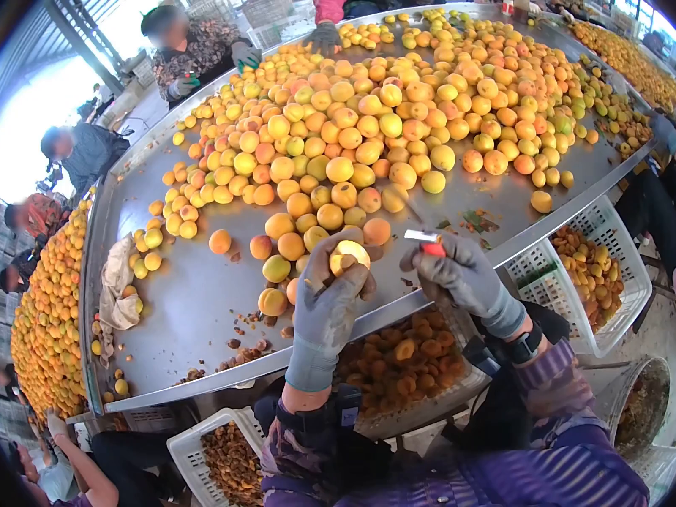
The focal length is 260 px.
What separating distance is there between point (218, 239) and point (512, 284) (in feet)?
2.665

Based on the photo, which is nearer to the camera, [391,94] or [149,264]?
[391,94]

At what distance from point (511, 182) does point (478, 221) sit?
12.0 cm

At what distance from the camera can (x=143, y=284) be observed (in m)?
0.552

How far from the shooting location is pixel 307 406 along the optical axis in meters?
0.249

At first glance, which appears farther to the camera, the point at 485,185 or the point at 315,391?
the point at 485,185

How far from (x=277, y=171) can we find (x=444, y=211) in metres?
0.314

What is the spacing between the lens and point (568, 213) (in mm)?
299

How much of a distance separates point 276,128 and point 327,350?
0.414 m

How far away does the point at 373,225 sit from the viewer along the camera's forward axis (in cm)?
39.6

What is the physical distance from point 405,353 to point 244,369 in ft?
0.949

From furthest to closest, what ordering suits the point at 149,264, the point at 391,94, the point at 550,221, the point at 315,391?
the point at 149,264 > the point at 391,94 > the point at 550,221 > the point at 315,391

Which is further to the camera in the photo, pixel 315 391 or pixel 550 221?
pixel 550 221

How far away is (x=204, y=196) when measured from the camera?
534mm

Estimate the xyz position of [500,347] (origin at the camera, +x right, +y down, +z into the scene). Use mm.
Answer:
(191, 111, 248)

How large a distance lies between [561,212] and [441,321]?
1.337 ft

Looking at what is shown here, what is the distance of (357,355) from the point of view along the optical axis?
0.668 meters

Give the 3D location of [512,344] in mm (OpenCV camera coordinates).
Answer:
(197, 103, 231)

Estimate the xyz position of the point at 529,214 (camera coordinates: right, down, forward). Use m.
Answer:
(0.351, -0.074, 0.380)

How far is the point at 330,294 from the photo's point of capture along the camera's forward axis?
24.3cm

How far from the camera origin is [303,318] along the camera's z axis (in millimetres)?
243

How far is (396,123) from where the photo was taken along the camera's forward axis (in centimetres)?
41.9

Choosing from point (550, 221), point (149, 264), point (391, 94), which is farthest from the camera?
point (149, 264)
